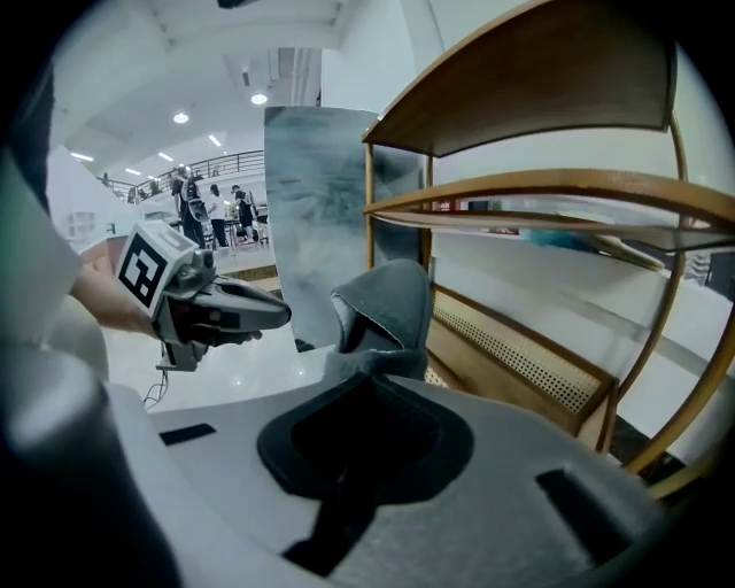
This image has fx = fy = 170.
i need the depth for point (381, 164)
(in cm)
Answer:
Around 48.0 centimetres.
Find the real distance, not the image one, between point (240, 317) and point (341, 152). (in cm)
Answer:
Around 52.1 centimetres.
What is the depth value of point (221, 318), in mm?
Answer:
Around 145 millimetres.
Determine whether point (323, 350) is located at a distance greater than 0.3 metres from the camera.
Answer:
Yes.
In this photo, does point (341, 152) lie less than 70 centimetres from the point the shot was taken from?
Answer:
Yes.
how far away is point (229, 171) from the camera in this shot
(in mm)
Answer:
Around 3877 millimetres.
